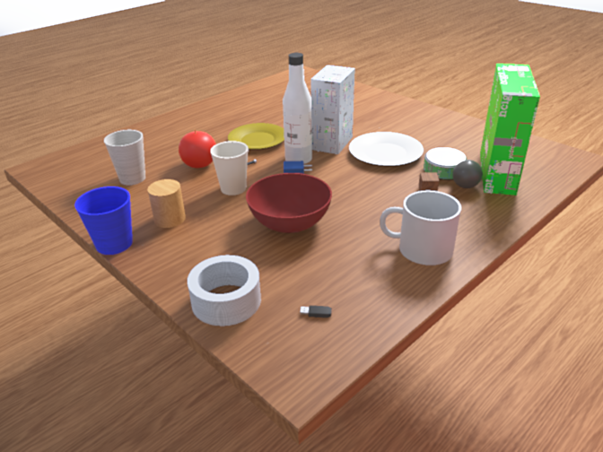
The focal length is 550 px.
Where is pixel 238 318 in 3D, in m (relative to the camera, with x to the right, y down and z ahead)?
(-0.092, 0.136, 0.796)

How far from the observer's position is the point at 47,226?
2117 mm

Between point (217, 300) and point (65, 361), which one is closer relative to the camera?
point (217, 300)

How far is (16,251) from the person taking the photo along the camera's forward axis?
78.16 inches

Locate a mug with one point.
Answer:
(426, 233)

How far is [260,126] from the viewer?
52.85 inches

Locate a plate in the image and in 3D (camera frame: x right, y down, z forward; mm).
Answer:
[257,134], at (-105, -220, 1319)

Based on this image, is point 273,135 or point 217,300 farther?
point 273,135

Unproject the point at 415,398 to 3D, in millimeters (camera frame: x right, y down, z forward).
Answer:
(294, 447, 1425)

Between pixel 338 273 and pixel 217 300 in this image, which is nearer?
pixel 217 300

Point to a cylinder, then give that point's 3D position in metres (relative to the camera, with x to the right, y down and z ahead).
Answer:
[166, 203], at (-0.243, -0.041, 0.978)

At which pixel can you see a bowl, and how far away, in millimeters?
(289,201), 1050 millimeters

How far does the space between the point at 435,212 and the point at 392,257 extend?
0.365 feet

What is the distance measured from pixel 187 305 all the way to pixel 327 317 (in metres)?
0.215

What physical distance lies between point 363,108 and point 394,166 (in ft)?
1.046

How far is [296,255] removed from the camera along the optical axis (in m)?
0.932

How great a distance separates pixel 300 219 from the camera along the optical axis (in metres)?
0.924

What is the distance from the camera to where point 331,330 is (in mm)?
786

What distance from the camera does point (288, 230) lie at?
951mm

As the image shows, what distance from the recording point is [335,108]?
117.5 centimetres

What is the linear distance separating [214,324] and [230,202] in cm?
33.9
